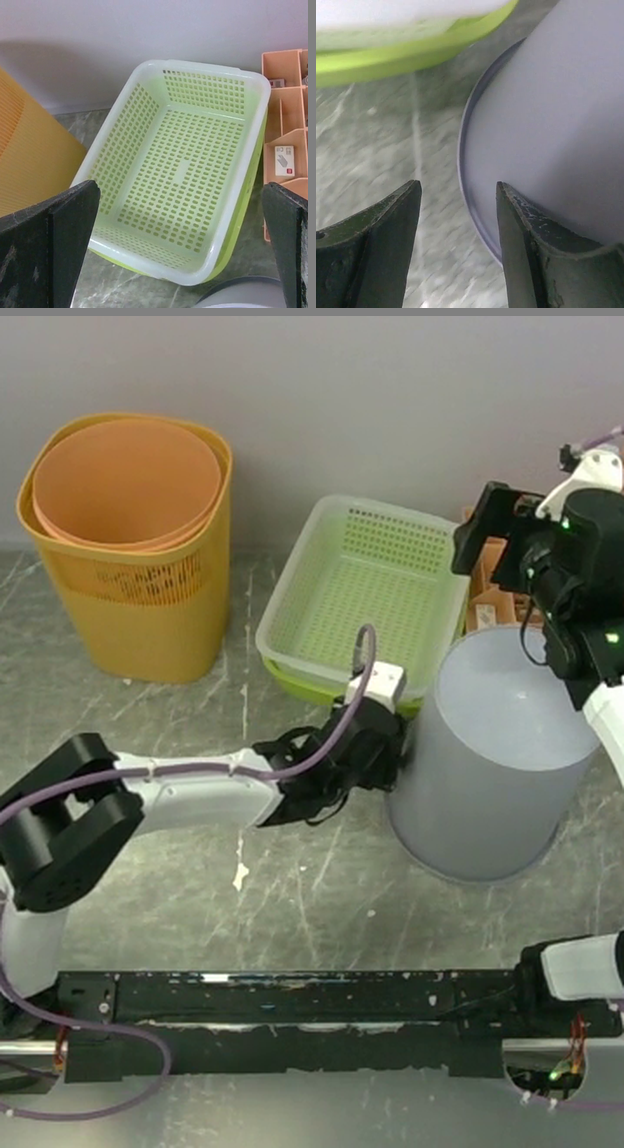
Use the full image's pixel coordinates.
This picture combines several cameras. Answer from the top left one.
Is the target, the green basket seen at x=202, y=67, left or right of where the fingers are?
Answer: Hmm, right.
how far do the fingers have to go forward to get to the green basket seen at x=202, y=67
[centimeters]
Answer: Something like 35.7 centimeters.
